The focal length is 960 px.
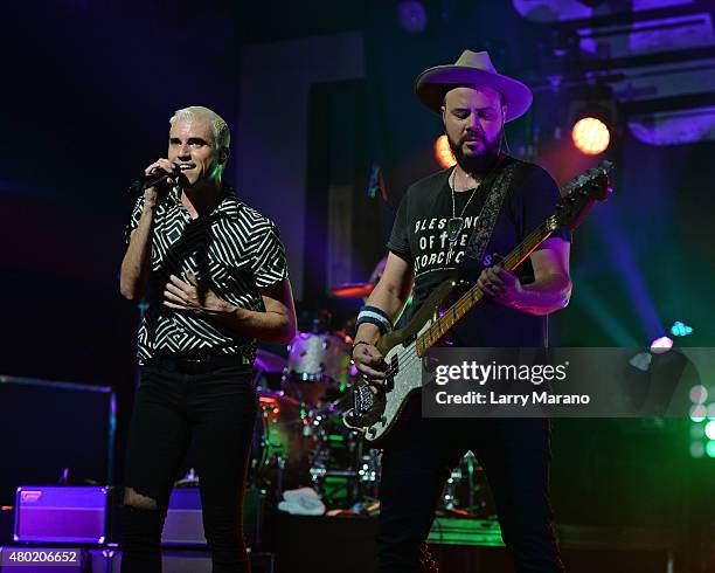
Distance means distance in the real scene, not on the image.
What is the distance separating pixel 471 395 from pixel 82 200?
17.1ft

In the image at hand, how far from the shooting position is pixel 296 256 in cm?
949

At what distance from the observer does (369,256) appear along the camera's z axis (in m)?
9.09

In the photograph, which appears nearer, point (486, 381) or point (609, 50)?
point (486, 381)

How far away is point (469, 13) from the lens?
838 cm

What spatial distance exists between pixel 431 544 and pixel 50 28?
4.63m

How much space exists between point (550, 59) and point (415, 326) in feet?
17.1

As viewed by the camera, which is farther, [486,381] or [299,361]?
[299,361]

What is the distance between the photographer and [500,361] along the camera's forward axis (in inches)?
124

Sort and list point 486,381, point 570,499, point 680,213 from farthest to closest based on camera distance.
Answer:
point 680,213
point 570,499
point 486,381

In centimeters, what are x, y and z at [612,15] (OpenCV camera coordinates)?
(213, -226, 799)

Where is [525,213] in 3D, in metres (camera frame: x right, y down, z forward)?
(0.56, -0.25, 3.21)

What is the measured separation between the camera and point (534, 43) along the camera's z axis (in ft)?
26.3

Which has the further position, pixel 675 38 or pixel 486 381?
pixel 675 38

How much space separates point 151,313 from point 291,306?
21.2 inches

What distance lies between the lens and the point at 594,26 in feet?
26.3

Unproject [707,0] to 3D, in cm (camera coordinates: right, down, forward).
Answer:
(285, -233, 779)

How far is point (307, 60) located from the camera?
9.82 m

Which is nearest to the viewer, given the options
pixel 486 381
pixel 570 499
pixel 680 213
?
pixel 486 381

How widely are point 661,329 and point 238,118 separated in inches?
188

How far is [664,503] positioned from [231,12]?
589 centimetres

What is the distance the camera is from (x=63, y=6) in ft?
23.7

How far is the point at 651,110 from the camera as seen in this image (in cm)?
810
